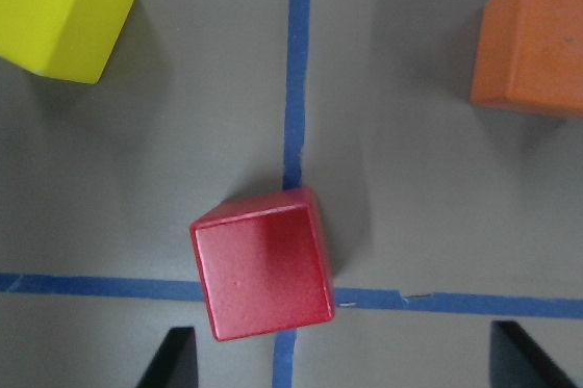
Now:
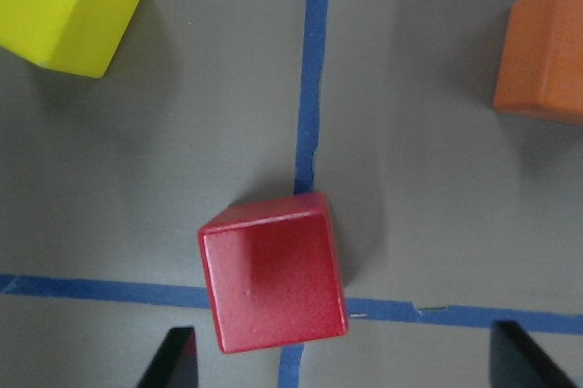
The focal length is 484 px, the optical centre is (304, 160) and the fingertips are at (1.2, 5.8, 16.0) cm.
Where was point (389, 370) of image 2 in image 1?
[379, 356]
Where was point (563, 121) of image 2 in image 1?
[536, 113]
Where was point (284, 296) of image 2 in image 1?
[273, 285]
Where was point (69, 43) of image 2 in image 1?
[63, 51]
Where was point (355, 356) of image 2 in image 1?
[346, 343]
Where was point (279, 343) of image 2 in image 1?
[269, 330]
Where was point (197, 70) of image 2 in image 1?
[187, 74]
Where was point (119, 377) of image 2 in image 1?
[121, 369]
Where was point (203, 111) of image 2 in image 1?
[194, 113]
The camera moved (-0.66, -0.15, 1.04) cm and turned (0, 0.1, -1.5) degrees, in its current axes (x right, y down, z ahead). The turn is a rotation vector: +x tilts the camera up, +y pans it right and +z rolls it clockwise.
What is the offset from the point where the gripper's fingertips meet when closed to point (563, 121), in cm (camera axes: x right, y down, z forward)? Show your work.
Match in image 1: (536, 113)
Lens distortion: small
With the camera's turn undone = (536, 113) rotated by (0, -0.1, 1.5) degrees = (536, 119)
Shift in x = 536 - 563 = -27 px
Pixels from centre = 536 - 304 = 232 px
Depth = (focal length * move right - pixels from centre * move ahead) / shift = (484 * (-0.66) - 232 * 1.04) / (-27) = (-319.44 - 241.28) / (-27) = -560.72 / (-27) = 20.8 cm
Right of the camera = (x - centre x) * depth / focal length = (563 - 304) * 20.8 / 484 = 11.1 cm
Down from the camera = (y - centre y) * depth / focal length = (121 - 160) * 20.8 / 484 = -1.7 cm
Offset = (right, down, depth) - fingertips = (11.1, -1.7, 20.8) - (1.2, 5.8, 16.0) = (9.9, -7.5, 4.8) cm
Is that point where the fingertips would close? no
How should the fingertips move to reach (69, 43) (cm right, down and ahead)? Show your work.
Match in image 1: (63, 51)
Lens distortion: small
With the camera's turn undone = (63, 51) rotated by (0, -0.1, 1.5) degrees = (65, 45)
Shift in x = 65 - 69 = -4 px, too small to triangulate
Depth ≈ 18.2 cm
Right of the camera = (x - centre x) * depth / focal length = (69 - 304) * 18.2 / 484 = -8.8 cm
Down from the camera = (y - centre y) * depth / focal length = (43 - 160) * 18.2 / 484 = -4.4 cm
Offset = (right, down, depth) - fingertips = (-8.8, -4.4, 18.2) - (1.2, 5.8, 16.0) = (-10.0, -10.2, 2.2) cm
Is that point where the fingertips would close? no
